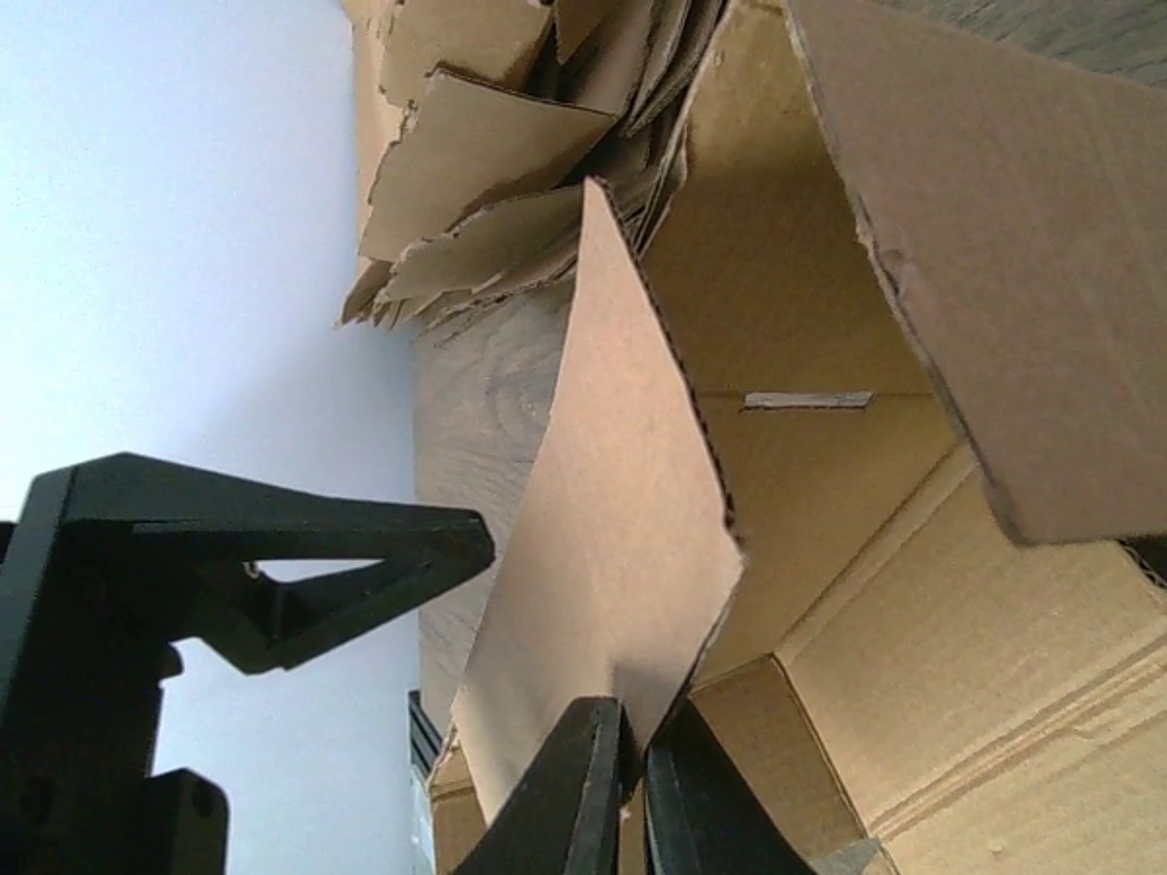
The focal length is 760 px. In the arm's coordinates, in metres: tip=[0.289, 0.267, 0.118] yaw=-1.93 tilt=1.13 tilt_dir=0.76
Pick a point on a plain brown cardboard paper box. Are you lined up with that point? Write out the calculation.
Plain brown cardboard paper box: at (992, 708)
Where the gripper would land if it went straight down: (1111, 644)
Gap right in the image ≈ -0.025 m
Gap up in the image ≈ -0.020 m
Image right, in the arm's axes = (cos(yaw), sin(yaw)) = (cos(-1.93), sin(-1.93)) = (-0.352, -0.936)
Image up, in the arm's axes = (-sin(yaw), cos(yaw)) = (0.936, -0.352)
Move = gap right * image right + gap up * image up = -0.025 * (-0.352, -0.936) + (-0.020) * (0.936, -0.352) = (-0.010, 0.030) m
Target = tip + move = (0.289, 0.267) + (-0.010, 0.030) = (0.279, 0.297) m
Distance to move = sqrt((-0.010)^2 + 0.030^2) = 0.032 m
Lined up (within 0.02 m)? 0.032 >= 0.02, so no
